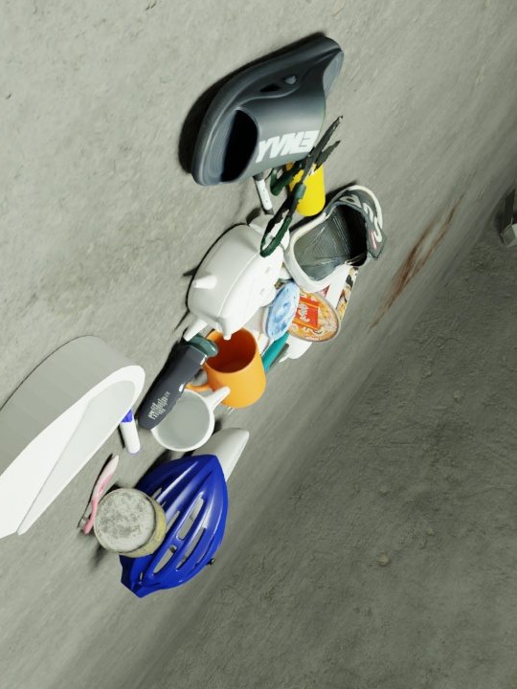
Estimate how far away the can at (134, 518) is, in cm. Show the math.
Edge pixels: (92, 521), (166, 521)
True size parallel to the image plane ~ 10.3 cm
Apparent size = 166 - 92 = 74 px
Focal length ~ 880 px
Depth = focal length * true size / apparent size = 880 * 10.3 / 74 = 122.5 cm
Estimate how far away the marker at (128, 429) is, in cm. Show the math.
Edge pixels: (126, 413), (136, 454)
True size parallel to the image plane ~ 5.2 cm
Apparent size = sqrt((136 - 126)**2 + (454 - 413)**2) = 42 px
Depth = focal length * true size / apparent size = 880 * 5.2 / 42 = 109.0 cm
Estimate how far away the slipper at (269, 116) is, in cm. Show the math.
Edge pixels: (195, 182), (338, 44)
True size parallel to the image plane ~ 19.5 cm
Apparent size = sqrt((338 - 195)**2 + (182 - 44)**2) = 199 px
Depth = focal length * true size / apparent size = 880 * 19.5 / 199 = 86.2 cm
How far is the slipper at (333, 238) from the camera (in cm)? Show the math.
Edge pixels: (285, 266), (381, 210)
True size parallel to the image plane ~ 16.2 cm
Apparent size = sqrt((381 - 285)**2 + (266 - 210)**2) = 111 px
Depth = focal length * true size / apparent size = 880 * 16.2 / 111 = 128.4 cm
